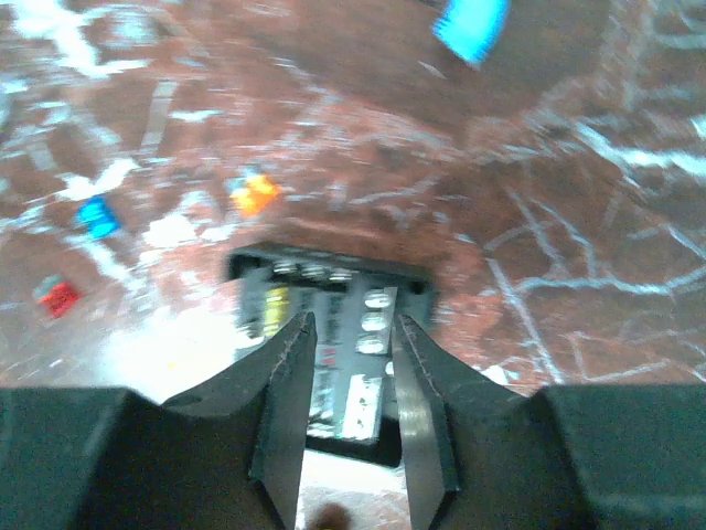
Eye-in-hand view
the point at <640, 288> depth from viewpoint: 19 cm.
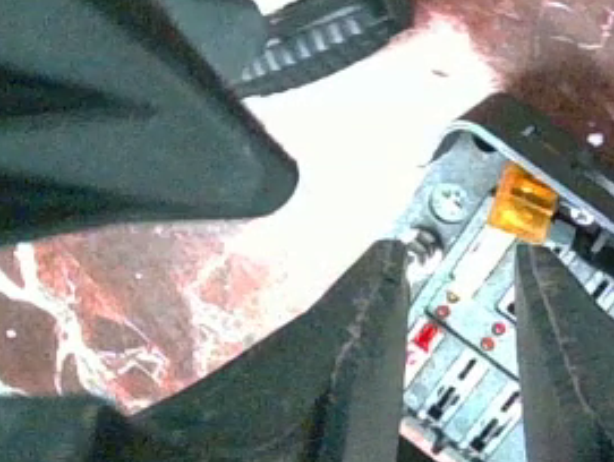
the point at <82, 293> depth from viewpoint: 29 cm.
